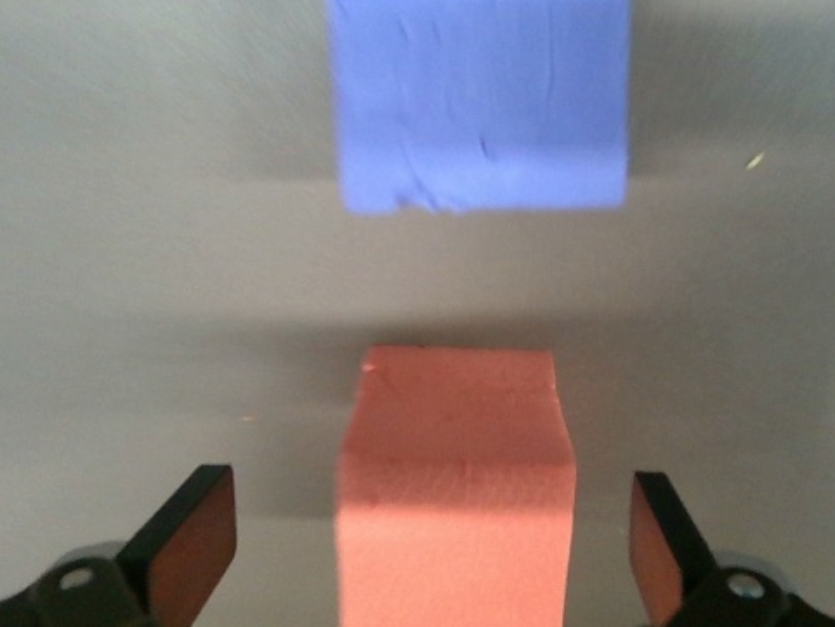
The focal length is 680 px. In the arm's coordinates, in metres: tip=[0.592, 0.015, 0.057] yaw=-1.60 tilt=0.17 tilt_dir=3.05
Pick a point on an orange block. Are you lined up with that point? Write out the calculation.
Orange block: at (457, 459)
Spot straight below the gripper: (433, 508)
Gap right in the image ≈ 0.006 m
Gap up in the image ≈ 0.011 m
Image right, in the arm's axes = (cos(yaw), sin(yaw)) = (cos(-1.60), sin(-1.60)) = (-0.029, -1.000)
Image up, in the arm's axes = (-sin(yaw), cos(yaw)) = (1.000, -0.029)
Move = gap right * image right + gap up * image up = 0.006 * (-0.029, -1.000) + 0.011 * (1.000, -0.029) = (0.011, -0.006) m
Goal = tip + move = (0.592, 0.015) + (0.011, -0.006) = (0.603, 0.009) m
Distance to move = sqrt(0.011^2 + (-0.006)^2) = 0.013 m
Lined up (within 0.02 m)? 0.013 < 0.02, so yes
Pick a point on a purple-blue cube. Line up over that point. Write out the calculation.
Purple-blue cube: at (479, 19)
Spot straight below the gripper: (433, 508)
Gap right in the image ≈ 0.013 m
Gap up in the image ≈ 0.112 m
Image right, in the arm's axes = (cos(yaw), sin(yaw)) = (cos(-1.60), sin(-1.60)) = (-0.029, -1.000)
Image up, in the arm's axes = (-sin(yaw), cos(yaw)) = (1.000, -0.029)
Move = gap right * image right + gap up * image up = 0.013 * (-0.029, -1.000) + 0.112 * (1.000, -0.029) = (0.112, -0.016) m
Goal = tip + move = (0.592, 0.015) + (0.112, -0.016) = (0.704, -0.001) m
Distance to move = sqrt(0.112^2 + (-0.016)^2) = 0.113 m
Lined up before the move (within 0.02 m)? 0.113 >= 0.02, so no
